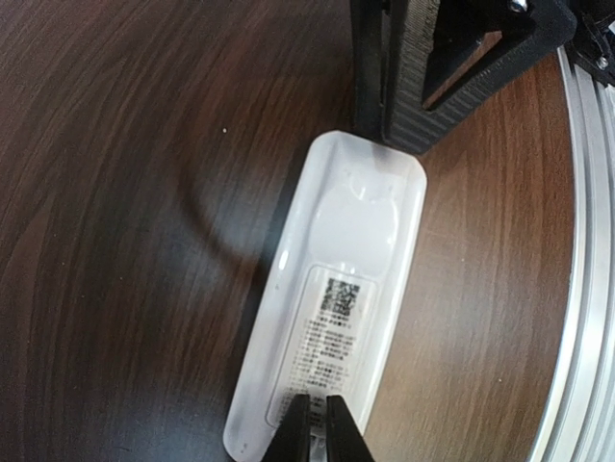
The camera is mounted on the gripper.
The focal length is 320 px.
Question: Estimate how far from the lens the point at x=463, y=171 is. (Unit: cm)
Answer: I'd estimate 14.3 centimetres.

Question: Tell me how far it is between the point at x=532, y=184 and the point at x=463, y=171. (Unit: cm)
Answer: Looks like 4.8 centimetres.

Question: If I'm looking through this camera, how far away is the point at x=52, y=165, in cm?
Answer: About 12.7 centimetres from the camera.

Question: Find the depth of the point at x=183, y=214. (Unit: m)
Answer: The depth is 0.127 metres.

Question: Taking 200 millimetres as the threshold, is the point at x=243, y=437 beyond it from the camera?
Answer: No

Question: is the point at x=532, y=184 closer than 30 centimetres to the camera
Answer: Yes

